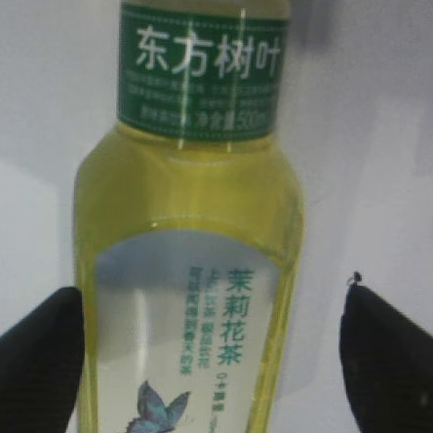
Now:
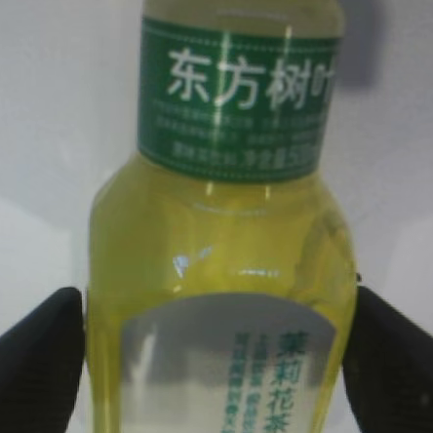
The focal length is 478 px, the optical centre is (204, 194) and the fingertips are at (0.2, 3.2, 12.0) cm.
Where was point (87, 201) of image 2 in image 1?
[72, 170]
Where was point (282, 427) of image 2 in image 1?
[235, 357]
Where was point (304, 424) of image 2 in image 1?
[256, 357]
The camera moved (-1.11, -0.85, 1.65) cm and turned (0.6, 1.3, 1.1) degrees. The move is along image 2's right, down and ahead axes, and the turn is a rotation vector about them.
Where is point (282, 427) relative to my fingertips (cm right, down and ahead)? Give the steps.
In image 1: (235, 357)
Lens distortion: small
With the camera's turn undone = (235, 357) rotated by (-0.6, -1.3, -1.1) degrees = (227, 362)
Parallax in y = 362 − 427 = -65 px
Pixels from centre = 362 − 194 = 168 px
Depth = (focal length × move down − pixels from centre × move ahead) / parallax = (478 × (-0.85) − 168 × 1.65) / (-65) = (-406.3 − 277.2) / (-65) = -683.5 / (-65) = 10.5 cm
Right of the camera = (x − centre x) × depth / focal length = (282 − 204) × 10.5 / 478 = 1.7 cm
Down from the camera = (y − centre y) × depth / focal length = (427 − 194) × 10.5 / 478 = 5.1 cm
From the fingertips = (right, down, depth) − fingertips = (1.7, 5.1, 10.5) − (0.2, 3.2, 12.0) = (1.5, 1.9, -1.5) cm
Is that point where the fingertips would close? maybe
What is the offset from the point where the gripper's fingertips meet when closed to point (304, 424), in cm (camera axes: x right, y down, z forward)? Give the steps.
In image 1: (256, 357)
Lens distortion: small
With the camera's turn undone = (256, 357) rotated by (-0.6, -1.3, -1.1) degrees = (248, 361)
Parallax in y = 361 − 424 = -63 px
Pixels from centre = 361 − 194 = 167 px
Depth = (focal length × move down − pixels from centre × move ahead) / parallax = (478 × (-0.85) − 167 × 1.65) / (-63) = (-406.3 − 275.55) / (-63) = -681.85 / (-63) = 10.8 cm
Right of the camera = (x − centre x) × depth / focal length = (304 − 204) × 10.8 / 478 = 2.3 cm
Down from the camera = (y − centre y) × depth / focal length = (424 − 194) × 10.8 / 478 = 5.2 cm
From the fingertips = (right, down, depth) − fingertips = (2.3, 5.2, 10.8) − (0.2, 3.2, 12.0) = (2.1, 2.0, -1.2) cm
Is that point where the fingertips would close? maybe
